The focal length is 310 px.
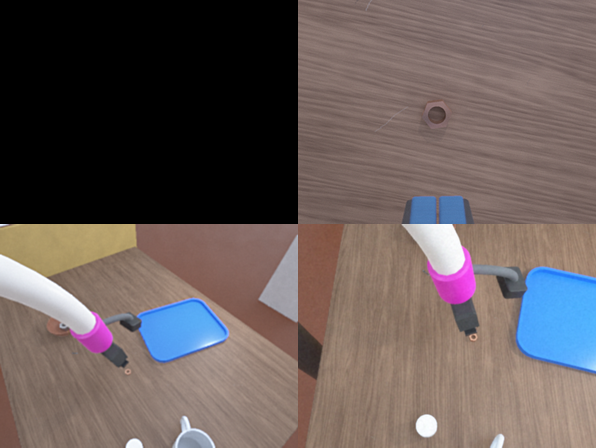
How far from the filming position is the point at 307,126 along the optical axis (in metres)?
0.192

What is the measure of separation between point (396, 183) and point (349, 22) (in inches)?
4.12

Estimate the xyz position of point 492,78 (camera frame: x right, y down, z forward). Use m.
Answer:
(0.028, -0.021, 0.193)

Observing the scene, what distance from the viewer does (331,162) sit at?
0.650 feet

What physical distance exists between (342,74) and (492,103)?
0.310 ft

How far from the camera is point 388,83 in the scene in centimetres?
19.0

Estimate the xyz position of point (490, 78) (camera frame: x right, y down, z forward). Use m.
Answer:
(0.027, -0.021, 0.193)

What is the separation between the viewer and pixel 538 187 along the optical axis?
20.9cm

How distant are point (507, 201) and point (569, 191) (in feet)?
0.138

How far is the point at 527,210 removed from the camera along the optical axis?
8.36 inches

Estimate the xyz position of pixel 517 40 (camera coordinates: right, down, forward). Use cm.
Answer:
(4.3, -4.3, 18.9)

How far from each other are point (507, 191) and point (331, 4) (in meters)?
0.161

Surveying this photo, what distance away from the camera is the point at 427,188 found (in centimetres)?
20.5

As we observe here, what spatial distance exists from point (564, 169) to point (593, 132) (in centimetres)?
3.1

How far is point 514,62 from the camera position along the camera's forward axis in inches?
7.56

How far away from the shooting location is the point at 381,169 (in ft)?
0.659

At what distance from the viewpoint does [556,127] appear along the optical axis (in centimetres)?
20.2
